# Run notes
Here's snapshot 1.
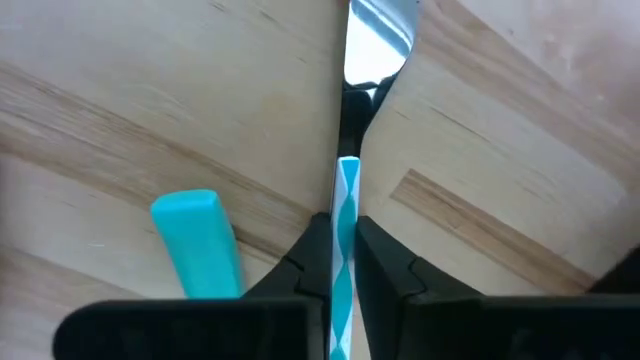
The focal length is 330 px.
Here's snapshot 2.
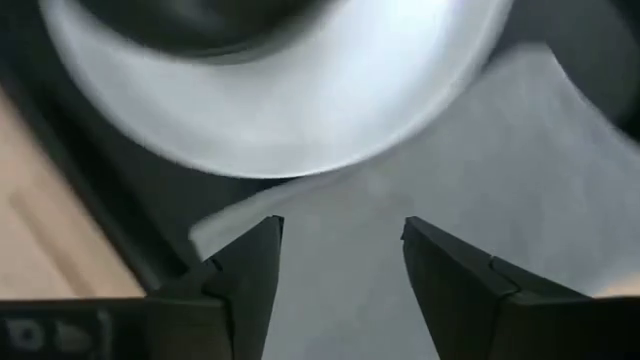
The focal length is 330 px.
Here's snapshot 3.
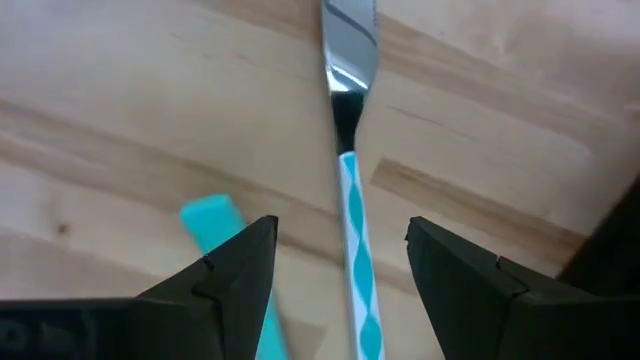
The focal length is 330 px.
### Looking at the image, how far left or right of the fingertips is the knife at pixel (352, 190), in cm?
Right by 0.2cm.

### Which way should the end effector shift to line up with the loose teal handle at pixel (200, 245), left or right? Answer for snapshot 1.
Left.

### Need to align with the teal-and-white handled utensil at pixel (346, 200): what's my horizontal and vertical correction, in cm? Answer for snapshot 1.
Left by 0.2cm, up by 1.6cm.

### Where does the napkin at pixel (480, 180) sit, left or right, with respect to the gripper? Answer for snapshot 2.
Right.

